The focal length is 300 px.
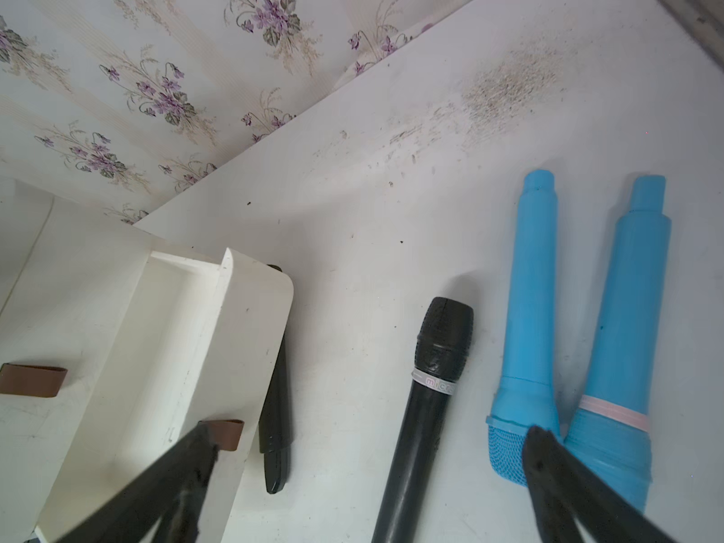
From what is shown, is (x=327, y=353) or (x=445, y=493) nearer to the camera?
(x=445, y=493)

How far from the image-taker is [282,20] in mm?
454

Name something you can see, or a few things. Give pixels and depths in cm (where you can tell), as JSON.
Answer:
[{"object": "pulled-out white drawer", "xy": [171, 319]}, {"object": "black microphone", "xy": [429, 413], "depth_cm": 25.3}]

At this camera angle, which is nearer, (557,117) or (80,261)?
(80,261)

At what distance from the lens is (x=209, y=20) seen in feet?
1.443

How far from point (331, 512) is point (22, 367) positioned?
0.937 feet

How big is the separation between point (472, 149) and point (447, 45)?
0.171 meters

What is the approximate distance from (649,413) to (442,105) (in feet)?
1.142

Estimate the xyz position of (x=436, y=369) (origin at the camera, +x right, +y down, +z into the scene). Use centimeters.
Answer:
(6.2, 7.6, 25.2)

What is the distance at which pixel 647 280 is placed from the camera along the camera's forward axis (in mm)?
213

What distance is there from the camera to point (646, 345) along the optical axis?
20.3cm

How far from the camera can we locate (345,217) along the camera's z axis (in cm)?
40.1

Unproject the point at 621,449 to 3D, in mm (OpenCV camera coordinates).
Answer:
(160, 102, 188)

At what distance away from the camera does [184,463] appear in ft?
0.267

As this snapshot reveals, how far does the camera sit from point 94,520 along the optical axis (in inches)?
2.43

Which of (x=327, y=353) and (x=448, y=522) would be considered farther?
(x=327, y=353)

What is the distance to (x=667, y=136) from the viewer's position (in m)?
0.255

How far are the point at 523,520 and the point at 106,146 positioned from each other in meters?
0.819
